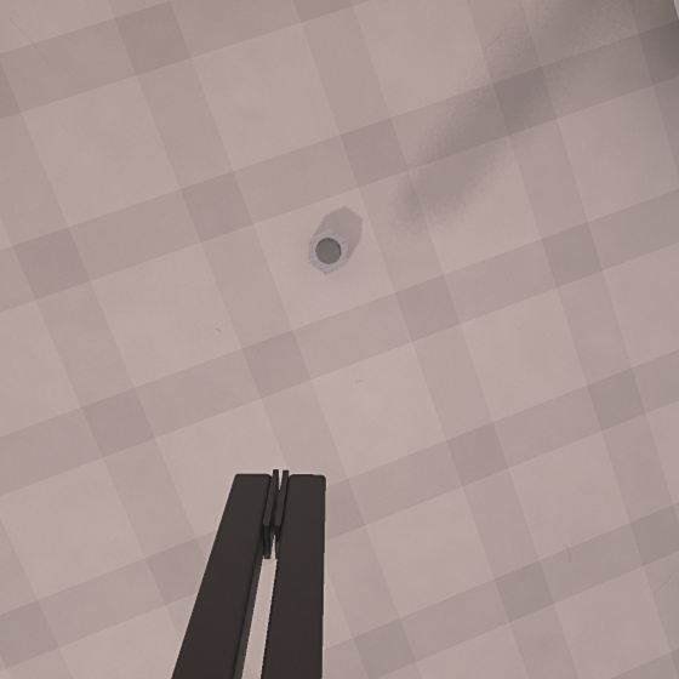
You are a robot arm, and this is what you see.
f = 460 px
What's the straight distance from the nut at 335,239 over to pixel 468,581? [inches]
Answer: It's about 5.3in.
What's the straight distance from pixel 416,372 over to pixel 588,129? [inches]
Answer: It's about 4.2in.
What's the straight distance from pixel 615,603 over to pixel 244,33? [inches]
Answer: It's about 9.8in.
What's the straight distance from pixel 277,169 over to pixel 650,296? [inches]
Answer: It's about 5.7in.
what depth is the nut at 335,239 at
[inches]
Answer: The camera is 6.0in from the nut at 335,239.
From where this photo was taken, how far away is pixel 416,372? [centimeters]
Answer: 16.6cm or so.
